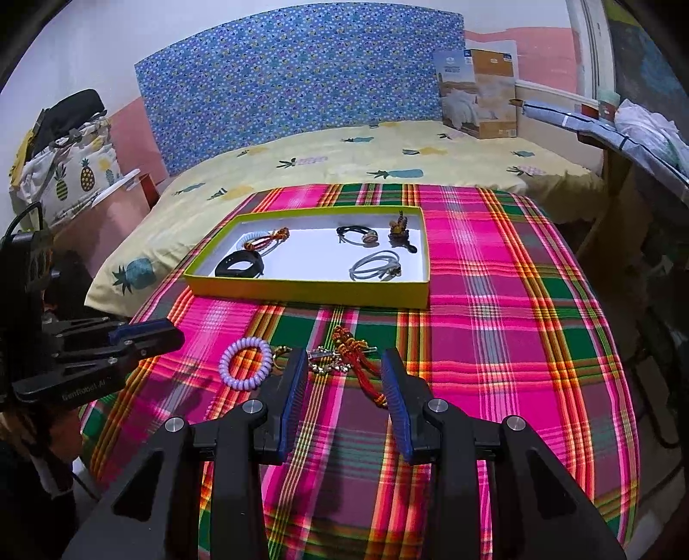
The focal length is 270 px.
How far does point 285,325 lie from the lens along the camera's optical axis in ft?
0.810

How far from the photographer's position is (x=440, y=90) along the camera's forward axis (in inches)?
46.66

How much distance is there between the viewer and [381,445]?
15.6 cm

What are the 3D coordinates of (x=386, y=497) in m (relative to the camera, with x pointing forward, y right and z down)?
(0.126, 0.027, 0.130)

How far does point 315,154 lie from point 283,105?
1.667ft

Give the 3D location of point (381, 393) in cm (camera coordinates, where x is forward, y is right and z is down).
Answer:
(18.7, 2.9, 7.8)

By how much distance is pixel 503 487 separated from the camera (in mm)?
47

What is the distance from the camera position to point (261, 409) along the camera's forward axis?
0.074 metres

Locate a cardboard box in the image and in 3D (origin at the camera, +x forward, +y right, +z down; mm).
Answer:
(478, 93), at (914, 671, -969)

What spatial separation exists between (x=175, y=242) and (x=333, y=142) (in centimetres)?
90.4

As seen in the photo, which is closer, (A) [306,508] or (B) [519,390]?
(A) [306,508]

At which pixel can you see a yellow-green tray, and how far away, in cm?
[302,291], 25.1 cm

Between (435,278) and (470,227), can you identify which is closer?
(435,278)

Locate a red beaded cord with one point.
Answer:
(358, 368)

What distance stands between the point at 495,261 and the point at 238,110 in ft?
4.836

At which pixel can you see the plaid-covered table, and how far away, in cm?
[517, 345], 19.5 cm

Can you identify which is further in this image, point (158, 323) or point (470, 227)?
point (470, 227)

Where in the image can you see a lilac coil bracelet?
(246, 364)

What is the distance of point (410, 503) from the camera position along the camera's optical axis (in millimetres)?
120

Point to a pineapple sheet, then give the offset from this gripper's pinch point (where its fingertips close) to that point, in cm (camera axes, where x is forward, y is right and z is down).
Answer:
(388,160), offset (71.2, 15.7, -48.8)

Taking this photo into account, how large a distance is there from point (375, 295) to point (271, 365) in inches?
4.32

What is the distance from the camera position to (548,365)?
172 millimetres

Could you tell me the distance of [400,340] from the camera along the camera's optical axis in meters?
0.220
